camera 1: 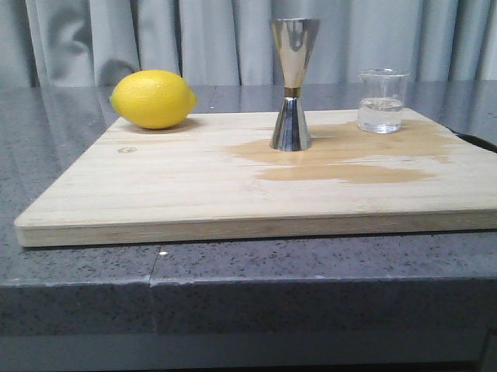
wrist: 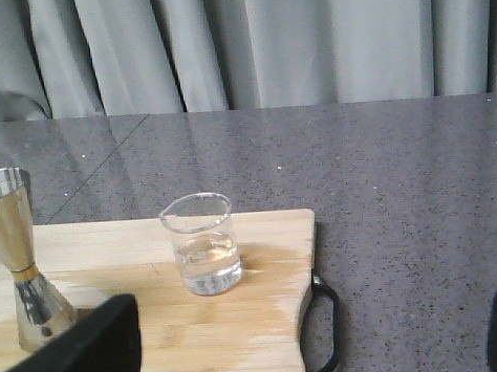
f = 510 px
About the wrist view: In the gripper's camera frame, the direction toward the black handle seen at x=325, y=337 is down.
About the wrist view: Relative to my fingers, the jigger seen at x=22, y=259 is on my left.
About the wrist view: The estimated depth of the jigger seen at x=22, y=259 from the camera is three hundred twenty-one millimetres.
